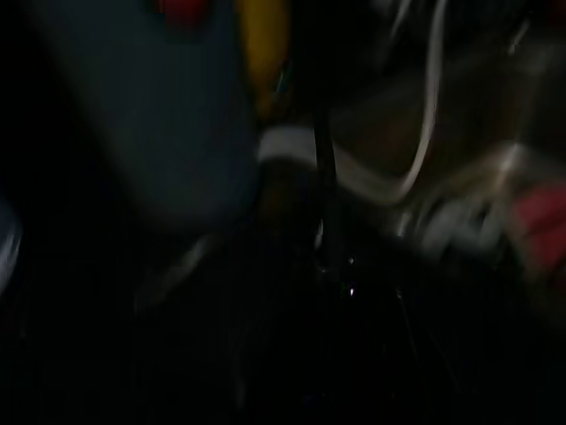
Would you say point (187, 51) lies more than 400 millimeters from where the camera is?
Options: Yes | No
No
400 millimeters — is point (460, 202) closer than that to the camera?
Options: No | Yes
No
Is point (541, 218) at less than 1200 millimeters from the camera?
Options: Yes | No
Yes
How far away does point (489, 245) sit from the point where this was shot?
Options: 524 millimeters | 206 millimeters | 328 millimeters | 129 millimeters
524 millimeters
Which is the more faraway one, point (194, 39) or point (529, 275)?
Options: point (194, 39) | point (529, 275)
point (529, 275)
please estimate depth for point (532, 272)
Options: 499 millimeters | 994 millimeters
499 millimeters
